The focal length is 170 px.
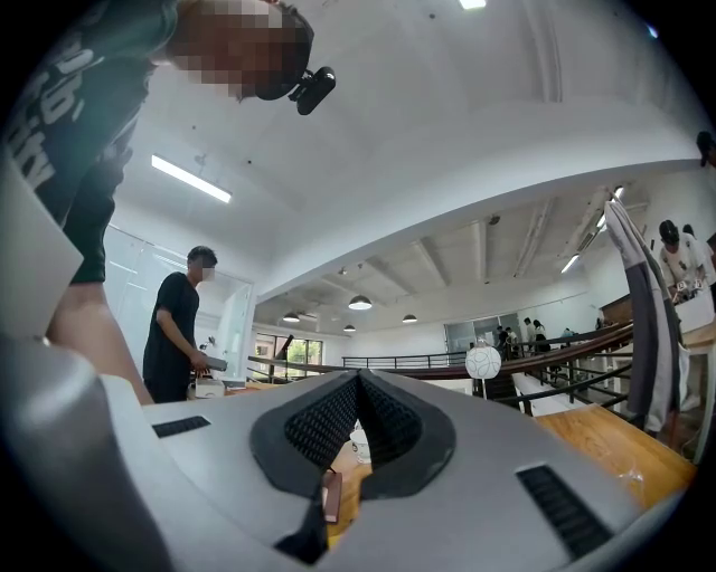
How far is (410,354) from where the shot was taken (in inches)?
237.11

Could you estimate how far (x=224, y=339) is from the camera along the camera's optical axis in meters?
3.103

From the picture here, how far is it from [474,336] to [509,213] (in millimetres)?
4515

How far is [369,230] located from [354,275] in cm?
342.4

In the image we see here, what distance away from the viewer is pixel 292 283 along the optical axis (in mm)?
2458

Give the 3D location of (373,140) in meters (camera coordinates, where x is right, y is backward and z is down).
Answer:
(0.185, -1.913, -2.021)

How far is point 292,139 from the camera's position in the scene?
182.5cm

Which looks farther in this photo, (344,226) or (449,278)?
(449,278)

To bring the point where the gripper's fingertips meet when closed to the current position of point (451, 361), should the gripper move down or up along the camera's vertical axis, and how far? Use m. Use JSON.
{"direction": "down", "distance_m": 2.653}

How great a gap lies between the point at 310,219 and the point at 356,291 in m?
3.576

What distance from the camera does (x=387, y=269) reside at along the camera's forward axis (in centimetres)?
479.4

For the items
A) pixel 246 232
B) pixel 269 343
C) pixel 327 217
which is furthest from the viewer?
pixel 269 343

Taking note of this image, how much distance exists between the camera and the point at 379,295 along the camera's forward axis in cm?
650.6

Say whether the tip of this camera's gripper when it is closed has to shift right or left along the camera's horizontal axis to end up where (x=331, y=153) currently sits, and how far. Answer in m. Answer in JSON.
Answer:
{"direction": "left", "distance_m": 0.404}

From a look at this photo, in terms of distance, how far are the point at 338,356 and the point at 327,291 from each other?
2.964m

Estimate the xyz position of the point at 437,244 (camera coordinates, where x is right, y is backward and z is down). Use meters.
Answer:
(1.942, -3.916, -1.033)

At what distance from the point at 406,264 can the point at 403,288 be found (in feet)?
4.168

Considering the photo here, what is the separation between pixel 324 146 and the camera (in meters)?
1.984

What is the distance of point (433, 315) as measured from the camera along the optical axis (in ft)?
19.829

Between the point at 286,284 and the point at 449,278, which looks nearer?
the point at 286,284

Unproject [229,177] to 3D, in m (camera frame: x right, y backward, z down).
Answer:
(-2.198, -2.145, -1.842)

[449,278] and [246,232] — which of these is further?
[449,278]

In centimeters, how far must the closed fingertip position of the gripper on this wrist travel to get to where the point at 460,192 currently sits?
158.7

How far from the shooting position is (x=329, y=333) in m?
6.581

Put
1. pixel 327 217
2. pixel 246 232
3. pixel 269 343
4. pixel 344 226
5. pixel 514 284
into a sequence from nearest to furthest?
pixel 344 226 → pixel 327 217 → pixel 246 232 → pixel 514 284 → pixel 269 343

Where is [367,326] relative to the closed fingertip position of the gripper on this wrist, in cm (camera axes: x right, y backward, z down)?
(34.6, -718.0, 176.4)

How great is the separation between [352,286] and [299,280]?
3.358m
